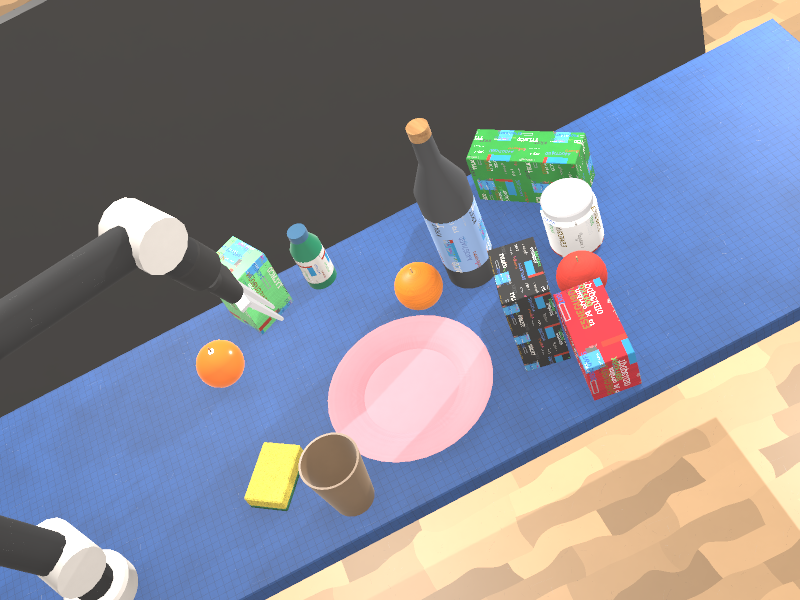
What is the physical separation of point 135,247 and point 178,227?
0.06m

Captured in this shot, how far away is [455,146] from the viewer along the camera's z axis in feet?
6.80

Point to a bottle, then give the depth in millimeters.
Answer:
(450, 211), 1503 millimeters

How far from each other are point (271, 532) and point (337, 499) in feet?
0.44

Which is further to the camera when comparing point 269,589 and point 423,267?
point 423,267

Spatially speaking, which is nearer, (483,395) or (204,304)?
(483,395)

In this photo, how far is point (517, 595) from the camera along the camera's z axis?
209.4cm

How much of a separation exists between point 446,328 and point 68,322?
799 millimetres

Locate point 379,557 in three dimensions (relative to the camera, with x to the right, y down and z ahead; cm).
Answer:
(-4.1, 51.7, 222.7)

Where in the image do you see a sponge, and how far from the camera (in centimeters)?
(274,477), 150.5 centimeters

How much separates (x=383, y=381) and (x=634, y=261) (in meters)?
0.40

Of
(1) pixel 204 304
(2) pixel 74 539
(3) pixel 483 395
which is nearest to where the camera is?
(2) pixel 74 539

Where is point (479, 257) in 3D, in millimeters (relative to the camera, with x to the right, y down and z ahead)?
(114, -61, 1589)

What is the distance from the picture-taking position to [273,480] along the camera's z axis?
1.50 meters

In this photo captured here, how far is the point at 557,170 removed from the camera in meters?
1.62

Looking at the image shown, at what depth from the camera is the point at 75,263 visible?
1264mm

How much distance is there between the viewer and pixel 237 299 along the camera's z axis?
1455 millimetres

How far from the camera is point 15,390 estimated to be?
2087mm

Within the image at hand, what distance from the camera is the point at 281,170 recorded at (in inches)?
77.22
